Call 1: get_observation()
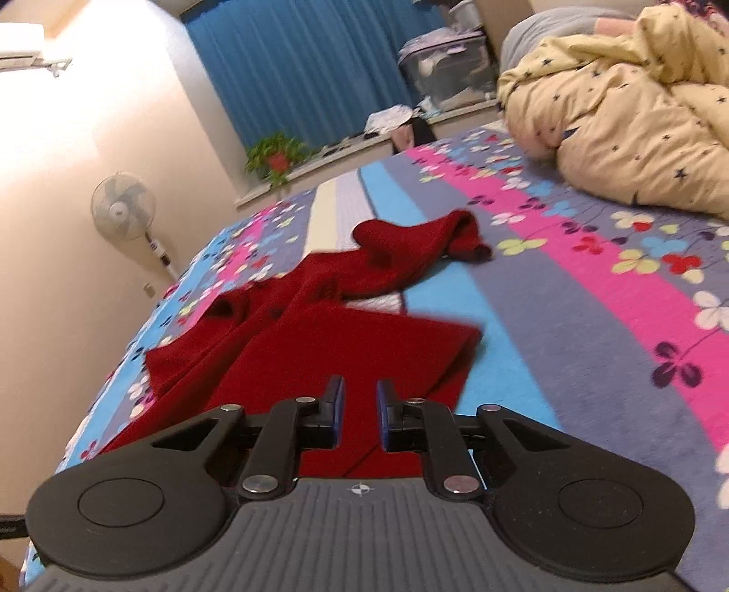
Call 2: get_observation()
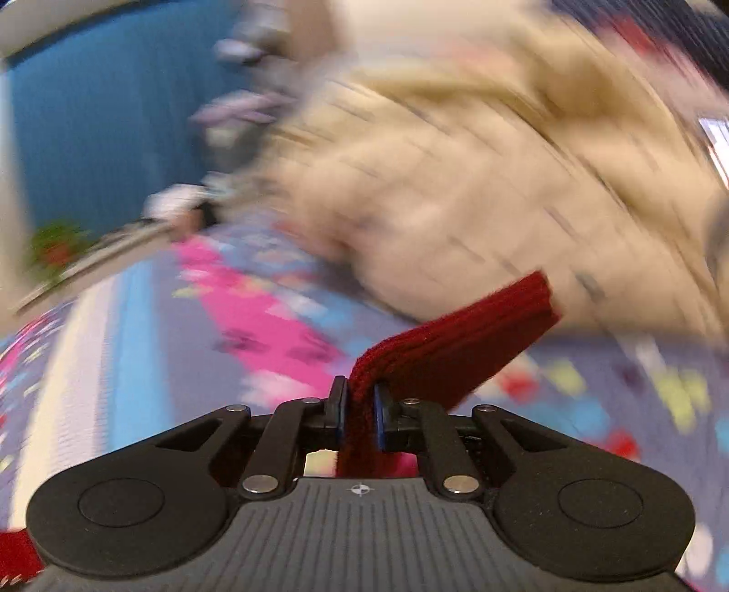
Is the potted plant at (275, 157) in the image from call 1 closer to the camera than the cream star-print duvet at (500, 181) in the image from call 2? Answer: No
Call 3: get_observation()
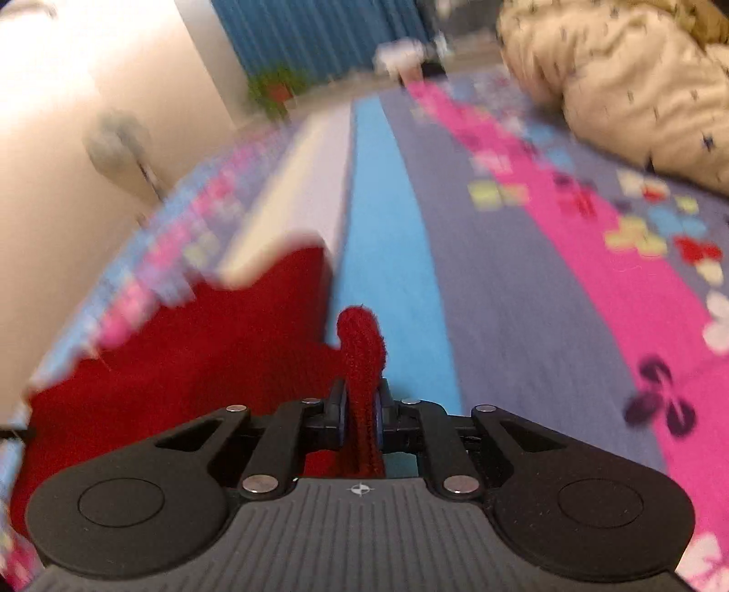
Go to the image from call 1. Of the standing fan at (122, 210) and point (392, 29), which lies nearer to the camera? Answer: The standing fan at (122, 210)
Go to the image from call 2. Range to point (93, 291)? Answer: 36.9 inches
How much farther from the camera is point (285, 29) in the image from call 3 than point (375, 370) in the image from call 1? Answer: 58.4 inches
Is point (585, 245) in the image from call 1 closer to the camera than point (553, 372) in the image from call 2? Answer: No
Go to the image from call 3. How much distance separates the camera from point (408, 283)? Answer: 12.5 inches
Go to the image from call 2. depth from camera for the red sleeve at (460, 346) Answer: 5.3 inches
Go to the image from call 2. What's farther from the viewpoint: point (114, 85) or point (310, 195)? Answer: Point (114, 85)
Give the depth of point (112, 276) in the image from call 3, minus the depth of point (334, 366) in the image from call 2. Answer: 13.9 inches
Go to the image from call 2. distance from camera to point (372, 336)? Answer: 17.2 inches
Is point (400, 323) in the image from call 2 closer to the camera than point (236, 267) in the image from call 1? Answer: Yes
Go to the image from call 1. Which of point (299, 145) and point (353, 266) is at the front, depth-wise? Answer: Point (353, 266)
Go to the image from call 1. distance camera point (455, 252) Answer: 20.4 inches
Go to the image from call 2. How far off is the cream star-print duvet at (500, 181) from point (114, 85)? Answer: 99.3 inches
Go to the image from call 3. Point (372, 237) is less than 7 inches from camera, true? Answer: No
